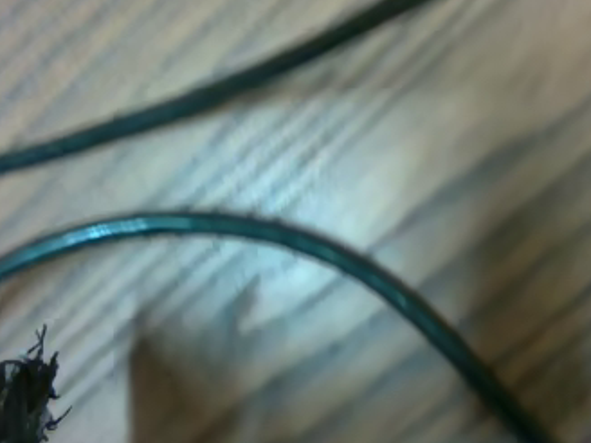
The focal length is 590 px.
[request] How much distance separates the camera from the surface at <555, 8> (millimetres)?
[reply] 120 mm
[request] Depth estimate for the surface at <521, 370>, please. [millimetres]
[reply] 119 mm
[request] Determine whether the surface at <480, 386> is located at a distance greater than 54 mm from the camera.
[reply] yes
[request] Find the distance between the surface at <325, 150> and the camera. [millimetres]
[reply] 128 mm
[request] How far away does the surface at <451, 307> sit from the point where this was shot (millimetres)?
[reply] 122 mm
